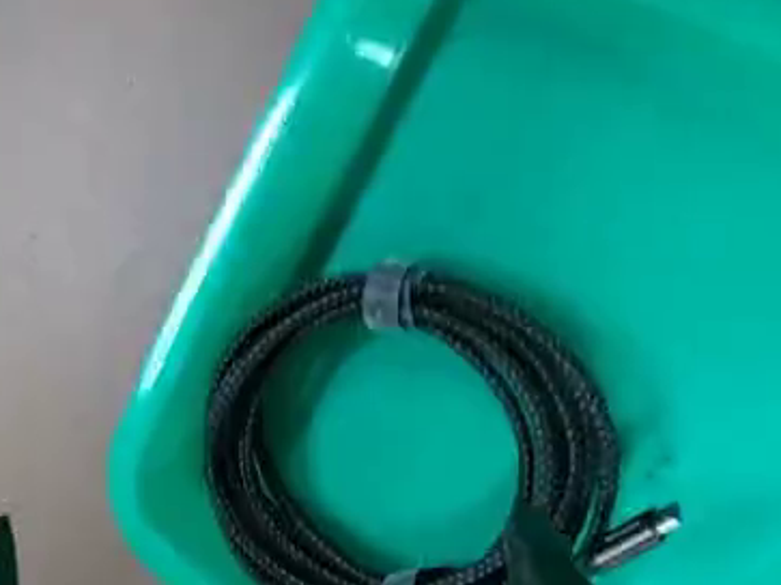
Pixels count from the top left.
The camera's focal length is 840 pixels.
[request] Check whether the green tray at pixel [730, 181] sits less than 0.1 m away from the jaw tips. Return a boolean.
[reply] false
